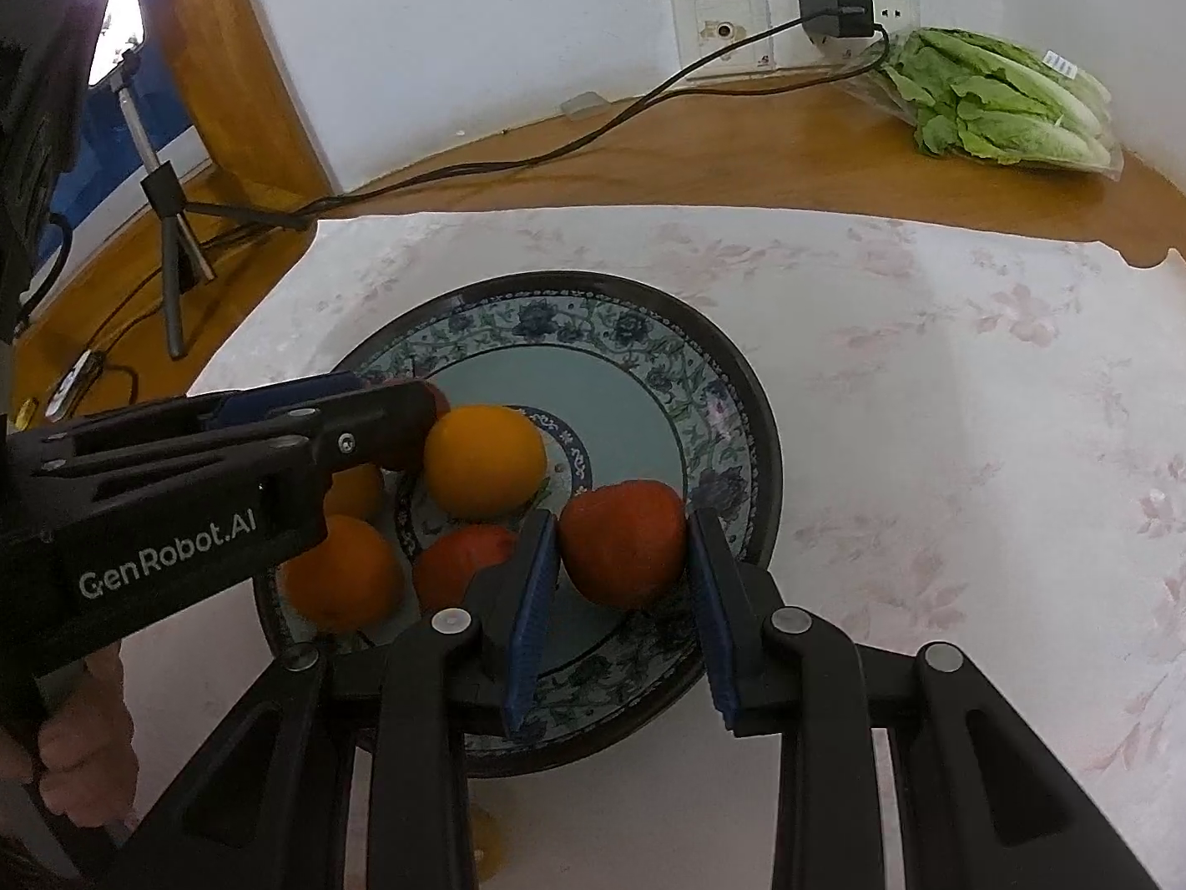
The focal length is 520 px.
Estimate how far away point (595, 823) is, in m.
0.093
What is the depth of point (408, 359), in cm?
19.7
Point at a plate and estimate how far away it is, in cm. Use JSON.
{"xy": [631, 386], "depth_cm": 17.4}
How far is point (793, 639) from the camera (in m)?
0.072
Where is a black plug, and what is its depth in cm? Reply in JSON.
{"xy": [844, 13], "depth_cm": 30.1}
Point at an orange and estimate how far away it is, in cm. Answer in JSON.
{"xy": [482, 455], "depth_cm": 13.4}
